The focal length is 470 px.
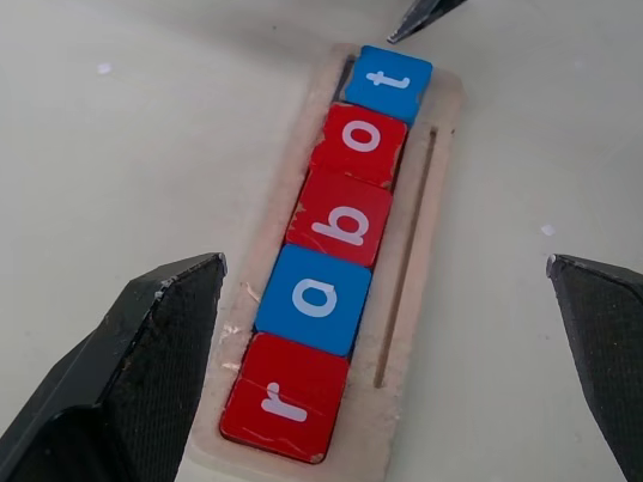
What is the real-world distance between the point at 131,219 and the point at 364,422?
10.1 centimetres

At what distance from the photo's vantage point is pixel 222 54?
191 millimetres

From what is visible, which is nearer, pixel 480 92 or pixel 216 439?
pixel 216 439

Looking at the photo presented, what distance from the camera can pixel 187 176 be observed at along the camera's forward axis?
170 mm

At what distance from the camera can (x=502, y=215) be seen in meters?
0.17

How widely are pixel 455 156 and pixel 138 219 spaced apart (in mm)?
118

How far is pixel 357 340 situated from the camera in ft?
0.48

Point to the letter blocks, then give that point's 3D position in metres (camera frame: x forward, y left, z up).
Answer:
(326, 250), at (0.157, -0.002, -0.003)

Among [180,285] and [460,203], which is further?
[460,203]

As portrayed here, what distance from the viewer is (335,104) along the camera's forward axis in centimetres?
18.0

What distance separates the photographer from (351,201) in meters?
0.16

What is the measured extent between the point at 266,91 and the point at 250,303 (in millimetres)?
87

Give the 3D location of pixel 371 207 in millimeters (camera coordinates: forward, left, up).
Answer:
(164, -18, 12)

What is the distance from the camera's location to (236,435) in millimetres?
133

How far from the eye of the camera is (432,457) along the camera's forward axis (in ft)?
0.46

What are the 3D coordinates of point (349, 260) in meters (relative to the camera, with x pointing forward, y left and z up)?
(0.156, -0.009, -0.006)

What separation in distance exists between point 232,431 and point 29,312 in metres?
0.07

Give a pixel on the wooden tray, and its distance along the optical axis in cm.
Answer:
(422,199), 16.9 cm

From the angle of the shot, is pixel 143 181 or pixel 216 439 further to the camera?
pixel 143 181
